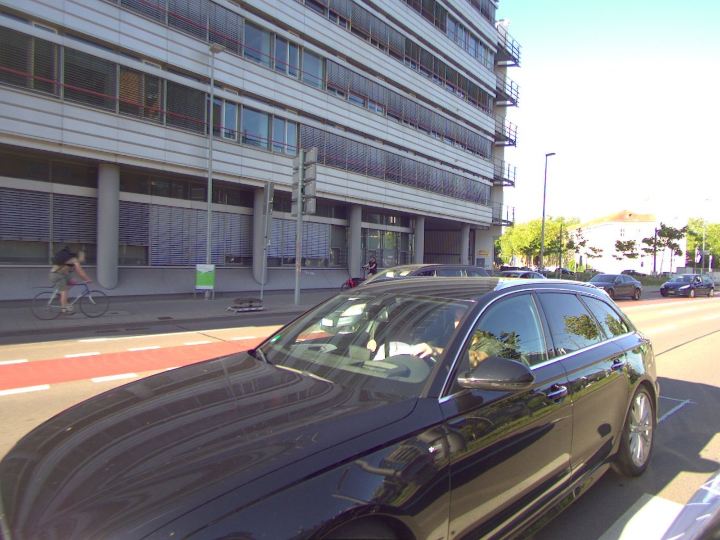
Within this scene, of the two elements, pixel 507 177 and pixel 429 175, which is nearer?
pixel 429 175

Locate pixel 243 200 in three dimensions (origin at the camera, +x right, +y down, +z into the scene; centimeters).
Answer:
(-494, -285, 1893)

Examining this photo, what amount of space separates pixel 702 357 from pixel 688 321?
21.7 ft

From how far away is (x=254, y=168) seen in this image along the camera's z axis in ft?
58.0

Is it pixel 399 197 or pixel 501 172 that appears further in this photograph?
pixel 501 172

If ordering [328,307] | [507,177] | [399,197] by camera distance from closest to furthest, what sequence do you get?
[328,307] < [399,197] < [507,177]

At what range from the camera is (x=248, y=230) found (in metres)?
19.0

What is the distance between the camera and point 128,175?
50.7 feet

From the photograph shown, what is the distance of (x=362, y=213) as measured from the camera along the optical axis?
24.6m

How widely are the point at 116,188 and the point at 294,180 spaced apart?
593 centimetres

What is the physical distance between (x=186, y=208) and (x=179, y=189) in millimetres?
713

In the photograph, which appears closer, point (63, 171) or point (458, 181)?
point (63, 171)

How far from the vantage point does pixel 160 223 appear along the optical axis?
53.1ft

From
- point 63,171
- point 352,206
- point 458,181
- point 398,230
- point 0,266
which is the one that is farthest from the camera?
point 458,181

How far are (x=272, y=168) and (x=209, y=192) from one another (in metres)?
3.35

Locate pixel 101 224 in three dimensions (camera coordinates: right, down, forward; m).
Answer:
(-8.27, -1.40, 14.22)

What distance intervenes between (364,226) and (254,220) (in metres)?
7.64

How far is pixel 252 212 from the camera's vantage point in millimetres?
18955

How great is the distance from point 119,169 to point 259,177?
5033 mm

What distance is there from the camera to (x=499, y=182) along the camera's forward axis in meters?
37.7

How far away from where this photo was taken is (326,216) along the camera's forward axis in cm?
2225

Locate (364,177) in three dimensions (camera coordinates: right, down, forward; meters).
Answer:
(0.23, -4.51, 22.63)

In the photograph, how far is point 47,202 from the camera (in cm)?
1360
